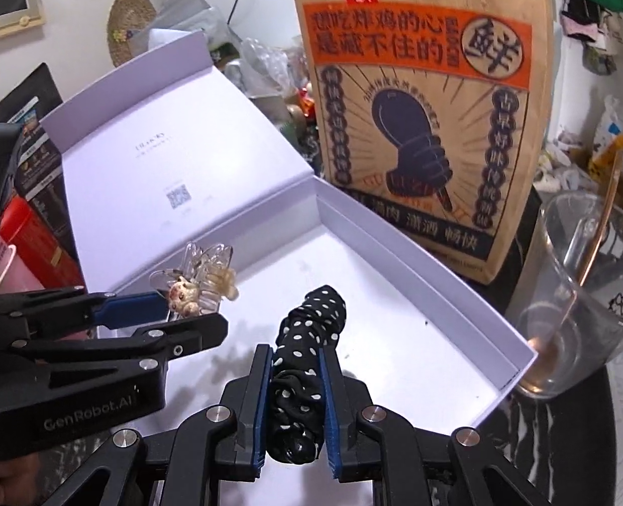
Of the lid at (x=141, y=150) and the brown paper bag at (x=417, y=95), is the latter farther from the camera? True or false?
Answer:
False.
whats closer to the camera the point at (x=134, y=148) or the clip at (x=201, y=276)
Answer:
clip at (x=201, y=276)
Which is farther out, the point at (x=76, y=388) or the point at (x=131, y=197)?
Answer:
point at (x=131, y=197)
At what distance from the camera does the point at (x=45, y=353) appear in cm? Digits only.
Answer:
7.8
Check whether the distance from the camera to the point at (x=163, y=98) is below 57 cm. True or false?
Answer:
True.
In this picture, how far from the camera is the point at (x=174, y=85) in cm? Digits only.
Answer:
31.2
